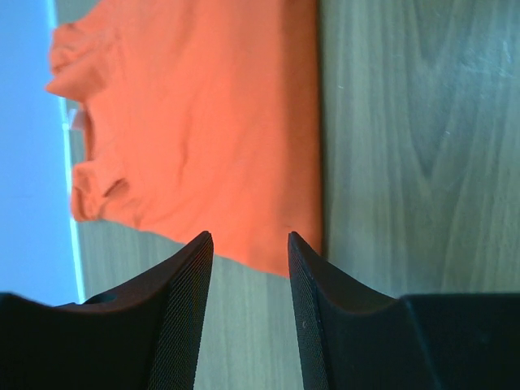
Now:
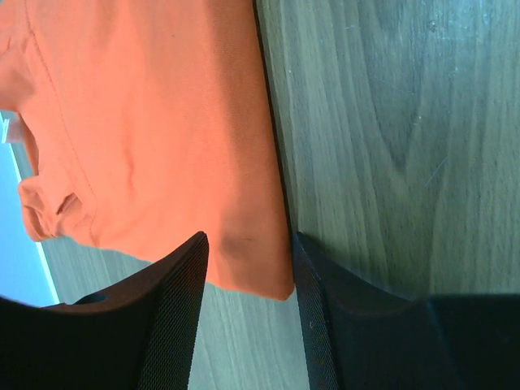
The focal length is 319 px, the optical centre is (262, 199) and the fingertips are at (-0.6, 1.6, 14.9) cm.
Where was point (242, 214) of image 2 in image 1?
[283, 205]
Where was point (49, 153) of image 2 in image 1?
[107, 142]
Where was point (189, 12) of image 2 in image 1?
[263, 32]
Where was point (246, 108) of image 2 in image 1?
[300, 113]
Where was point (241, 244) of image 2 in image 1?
[278, 232]
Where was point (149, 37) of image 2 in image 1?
[222, 49]
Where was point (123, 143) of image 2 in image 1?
[182, 136]
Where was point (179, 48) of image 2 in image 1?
[248, 60]
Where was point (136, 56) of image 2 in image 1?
[208, 64]
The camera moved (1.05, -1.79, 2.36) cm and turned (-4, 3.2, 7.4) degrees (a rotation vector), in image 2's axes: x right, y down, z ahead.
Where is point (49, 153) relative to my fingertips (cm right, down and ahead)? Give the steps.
Same point in image 1: (107, 142)
Lens distortion: small
Corrected for the turn = (107, 142) rotated by (4, -3.2, -7.4) degrees = (74, 139)
Shift in x = 74 - 49 = 25 px
Pixels from centre = 74 - 262 = -188 px
Depth = (focal length * move right - pixels from centre * move ahead) / shift = (319 * 1.05 - (-188) * 2.36) / 25 = (334.95 - (-443.68)) / 25 = 778.63 / 25 = 31.1 cm
Right of the camera ≈ -21.0 cm
Down from the camera ≈ -4.5 cm
Offset = (right, down, depth) - fingertips = (-21.0, -4.5, 31.1) - (-0.6, 1.6, 14.9) = (-20.4, -6.1, 16.2) cm
If I closed now, would that point be between the fingertips? no
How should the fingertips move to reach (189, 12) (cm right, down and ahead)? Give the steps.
Same point in image 1: (263, 32)
Lens distortion: small
Corrected for the turn = (263, 32) rotated by (4, -3.2, -7.4) degrees = (221, 4)
Shift in x = 221 - 189 = 32 px
Pixels from centre = 221 - 262 = -41 px
Depth = (focal length * move right - pixels from centre * move ahead) / shift = (319 * 1.05 - (-41) * 2.36) / 32 = (334.95 - (-96.76)) / 32 = 431.71 / 32 = 13.5 cm
Right of the camera = (x - centre x) * depth / focal length = (189 - 262) * 13.5 / 319 = -3.1 cm
Down from the camera = (y - centre y) * depth / focal length = (12 - 199) * 13.5 / 319 = -7.9 cm
Offset = (right, down, depth) - fingertips = (-3.1, -7.9, 13.5) - (-0.6, 1.6, 14.9) = (-2.5, -9.5, -1.4) cm
If I closed now, would that point be between the fingertips? no
